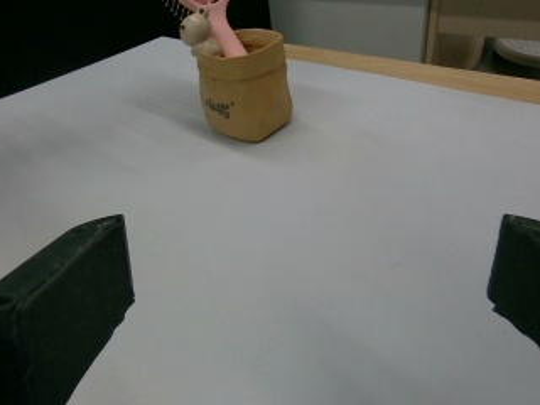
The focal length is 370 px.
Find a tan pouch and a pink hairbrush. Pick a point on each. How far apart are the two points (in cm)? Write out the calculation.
Tan pouch: pixel (245, 97), depth ~ 29.6 cm
Pink hairbrush: pixel (233, 49), depth ~ 29.7 cm
Offset in the image plane ~ 4.0 cm
Depth offset = 29.7 - 29.6 = 0.1 cm
Straight-line distance = sqrt(offset in the image plane**2 + depth offset**2) = sqrt(4.0**2 + 0.1**2) = 4.0 cm
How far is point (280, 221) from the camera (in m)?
0.241
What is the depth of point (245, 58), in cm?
27.7
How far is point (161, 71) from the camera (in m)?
0.516
